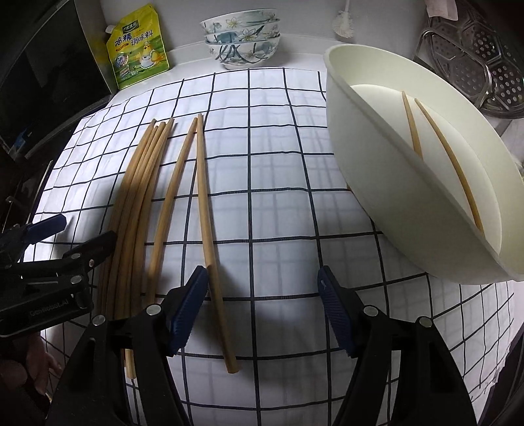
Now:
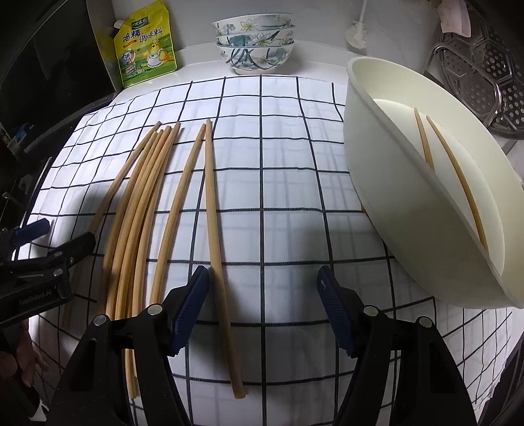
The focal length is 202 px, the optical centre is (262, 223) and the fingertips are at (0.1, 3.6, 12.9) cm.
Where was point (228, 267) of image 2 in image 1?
[219, 245]
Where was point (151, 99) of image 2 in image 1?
[145, 99]
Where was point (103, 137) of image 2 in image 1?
[101, 137]
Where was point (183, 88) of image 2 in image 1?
[176, 86]
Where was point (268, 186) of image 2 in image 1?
[256, 170]
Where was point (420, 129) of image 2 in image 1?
[407, 112]
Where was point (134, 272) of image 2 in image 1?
[133, 257]
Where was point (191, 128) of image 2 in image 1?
[184, 123]
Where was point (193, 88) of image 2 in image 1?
[184, 85]
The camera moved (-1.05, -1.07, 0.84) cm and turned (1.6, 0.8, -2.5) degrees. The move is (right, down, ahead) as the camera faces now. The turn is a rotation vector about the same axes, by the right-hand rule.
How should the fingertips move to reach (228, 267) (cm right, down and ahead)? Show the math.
Same point in image 1: (219, 245)
Lens distortion: small
Without the rotation = (219, 245) rotated by (-1.6, -0.8, 2.5) degrees = (215, 249)
Parallax in y = 249 − 267 = -18 px
Pixels from centre = 249 − 223 = 26 px
Depth = (focal length × move down − pixels from centre × move ahead) ÷ parallax = (202 × (-1.07) − 26 × 0.84) ÷ (-18) = (-216.14 − 21.84) ÷ (-18) = -237.98 ÷ (-18) = 13.2 cm
Right of the camera = (x − centre x) × depth ÷ focal length = (228 − 262) × 13.2 ÷ 202 = -2.2 cm
Down from the camera = (y − centre y) × depth ÷ focal length = (267 − 223) × 13.2 ÷ 202 = 2.9 cm
From the fingertips = (right, down, depth) − fingertips = (-2.2, 2.9, 13.2) − (0.1, 3.6, 12.9) = (-2.3, -0.7, 0.3) cm
Between the fingers? maybe
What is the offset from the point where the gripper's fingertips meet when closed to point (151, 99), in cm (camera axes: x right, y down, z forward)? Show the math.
Same point in image 1: (145, 99)
Lens distortion: too large to triangulate
Depth ≈ 20.6 cm
Right of the camera ≈ -15.3 cm
Down from the camera ≈ -16.9 cm
From the fingertips = (right, down, depth) − fingertips = (-15.3, -16.9, 20.6) − (0.1, 3.6, 12.9) = (-15.4, -20.5, 7.7) cm
Between the fingers? no
